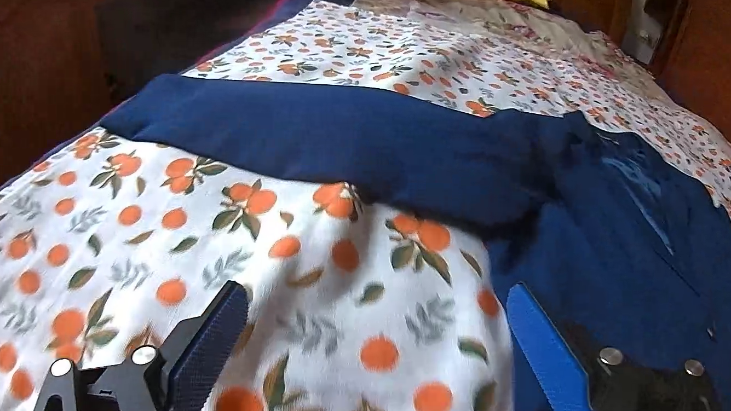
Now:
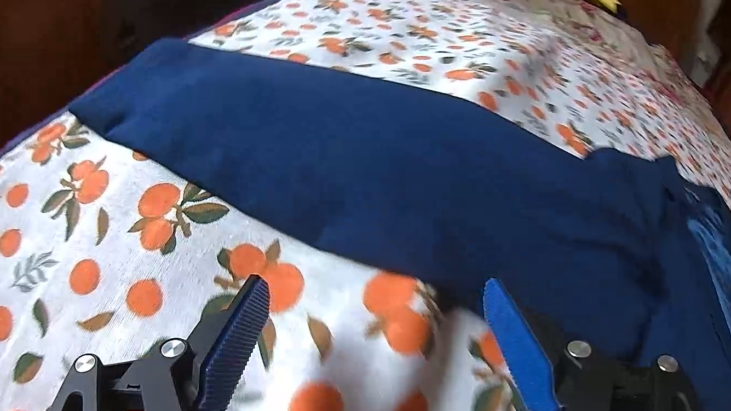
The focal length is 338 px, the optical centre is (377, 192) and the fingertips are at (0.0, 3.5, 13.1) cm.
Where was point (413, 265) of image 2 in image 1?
[344, 176]
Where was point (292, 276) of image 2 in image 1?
[269, 195]
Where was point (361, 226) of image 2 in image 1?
[312, 163]
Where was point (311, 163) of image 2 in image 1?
[278, 135]
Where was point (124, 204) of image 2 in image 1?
[155, 173]
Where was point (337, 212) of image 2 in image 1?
[295, 158]
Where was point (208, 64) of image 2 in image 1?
[200, 88]
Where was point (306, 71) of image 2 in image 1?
[271, 86]
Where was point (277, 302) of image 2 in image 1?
[260, 208]
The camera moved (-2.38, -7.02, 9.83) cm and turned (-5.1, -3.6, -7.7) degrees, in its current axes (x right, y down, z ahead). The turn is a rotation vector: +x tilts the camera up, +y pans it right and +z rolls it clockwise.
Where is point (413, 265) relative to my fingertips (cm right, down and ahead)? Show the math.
In image 1: (344, 176)
Lens distortion: small
Without the rotation = (344, 176) rotated by (5.1, 3.6, 7.7) degrees = (370, 143)
Parallax in y = 143 - 265 = -122 px
Pixels from centre = 143 - 192 = -49 px
Depth = (focal length * move down - pixels from centre * move ahead) / parallax = (338 * (-7.02) - (-49) * 9.83) / (-122) = (-2372.76 - (-481.67)) / (-122) = -1891.09 / (-122) = 15.5 cm
Right of the camera = (x - centre x) * depth / focal length = (413 - 377) * 15.5 / 338 = 1.7 cm
Down from the camera = (y - centre y) * depth / focal length = (265 - 192) * 15.5 / 338 = 3.3 cm
Offset = (right, down, depth) - fingertips = (1.7, 3.3, 15.5) - (0.0, 3.5, 13.1) = (1.7, -0.2, 2.4) cm
Between the fingers? no
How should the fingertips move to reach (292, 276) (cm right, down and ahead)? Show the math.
In image 1: (269, 195)
Lens distortion: small
Without the rotation = (269, 195) rotated by (5.1, 3.6, 7.7) degrees = (294, 152)
Parallax in y = 152 - 276 = -124 px
Pixels from centre = 152 - 192 = -40 px
Depth = (focal length * move down - pixels from centre * move ahead) / parallax = (338 * (-7.02) - (-40) * 9.83) / (-124) = (-2372.76 - (-393.2)) / (-124) = -1979.56 / (-124) = 16.0 cm
Right of the camera ≈ -4.2 cm
Down from the camera ≈ 4.2 cm
Offset = (right, down, depth) - fingertips = (-4.2, 4.2, 16.0) - (0.0, 3.5, 13.1) = (-4.2, 0.7, 2.9) cm
Between the fingers? no
